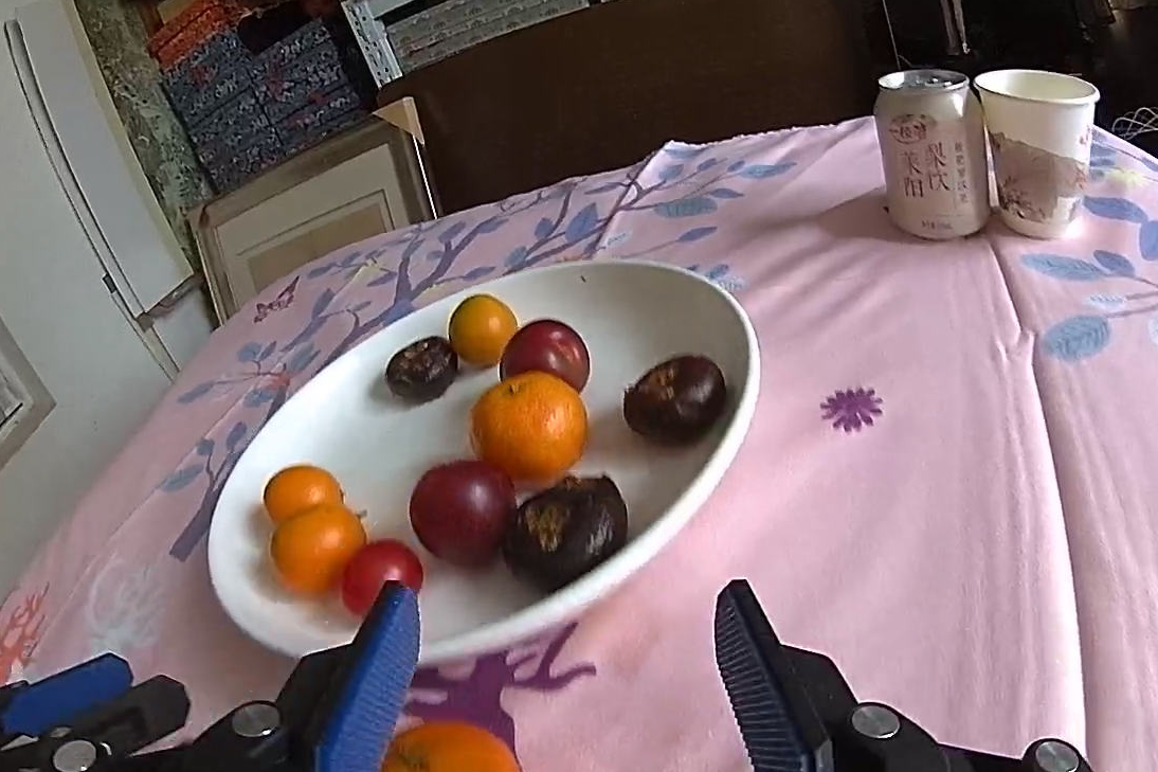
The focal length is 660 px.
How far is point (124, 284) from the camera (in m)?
1.204
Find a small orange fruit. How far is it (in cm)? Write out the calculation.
Location: (480, 326)
Endpoints: (462, 359), (497, 299)
Size in the image = sqrt((497 - 462)^2 + (359 - 299)^2) = 69 px
True size ≈ 3.7 cm
Depth = focal length * true size / size in the image = 660 * 3.7 / 69 = 35.4 cm
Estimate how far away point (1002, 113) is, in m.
0.254
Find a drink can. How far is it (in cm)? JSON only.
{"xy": [926, 111], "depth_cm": 27.4}
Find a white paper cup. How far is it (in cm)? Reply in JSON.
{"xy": [1038, 115], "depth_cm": 23.6}
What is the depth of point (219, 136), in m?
1.306
